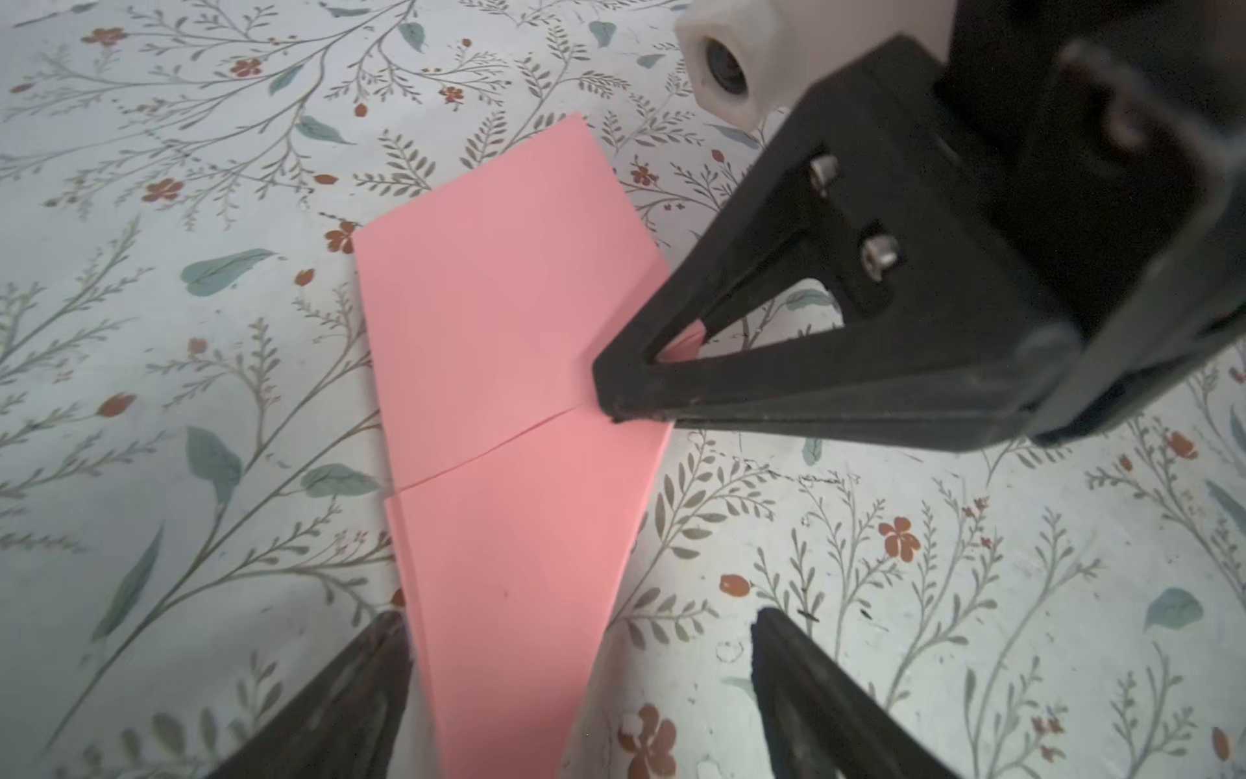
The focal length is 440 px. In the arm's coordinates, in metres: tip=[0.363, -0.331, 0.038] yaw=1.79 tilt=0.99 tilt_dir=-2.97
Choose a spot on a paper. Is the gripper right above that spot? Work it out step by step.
Paper: pixel (508, 271)
Spot straight below the gripper: (579, 638)
Offset right in the picture ≈ -0.024 m
Offset up in the picture ≈ 0.101 m
Picture right, in the arm's axes = (cos(yaw), sin(yaw)) = (cos(1.79), sin(1.79)) = (-0.217, 0.976)
Picture up, in the arm's axes = (-sin(yaw), cos(yaw)) = (-0.976, -0.217)
Move = offset right × picture right + offset up × picture up = -0.024 × (-0.217, 0.976) + 0.101 × (-0.976, -0.217) = (-0.093, -0.045) m
New position = tip + move = (0.363, -0.331) + (-0.093, -0.045) = (0.270, -0.376) m
Distance to move = √((-0.093)² + (-0.045)²) = 0.103 m
Lined up (within 0.02 m)? 0.103 ≥ 0.02, so no
